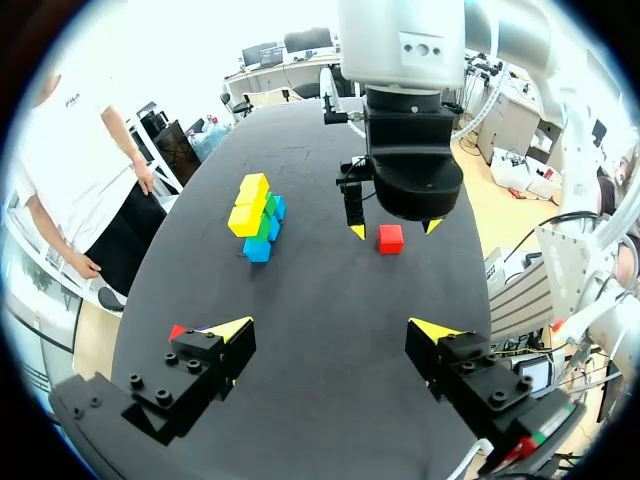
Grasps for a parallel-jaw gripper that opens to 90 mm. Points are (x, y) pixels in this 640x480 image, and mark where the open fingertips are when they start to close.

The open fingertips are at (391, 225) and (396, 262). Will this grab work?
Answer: Yes

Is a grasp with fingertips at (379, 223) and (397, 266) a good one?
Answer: Yes

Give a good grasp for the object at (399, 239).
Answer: [[371, 243], [406, 242]]

